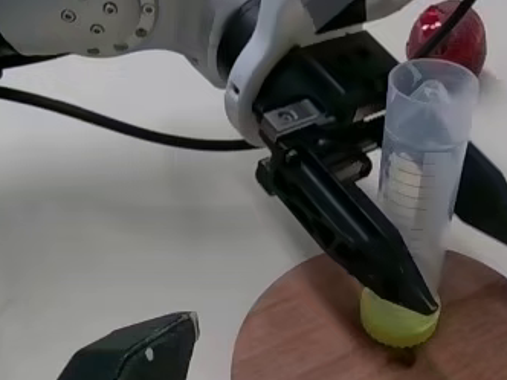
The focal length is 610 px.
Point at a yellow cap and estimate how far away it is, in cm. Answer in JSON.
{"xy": [400, 318], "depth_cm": 24.4}
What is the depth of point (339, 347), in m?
0.260
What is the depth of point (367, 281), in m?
0.224
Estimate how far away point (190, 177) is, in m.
0.350
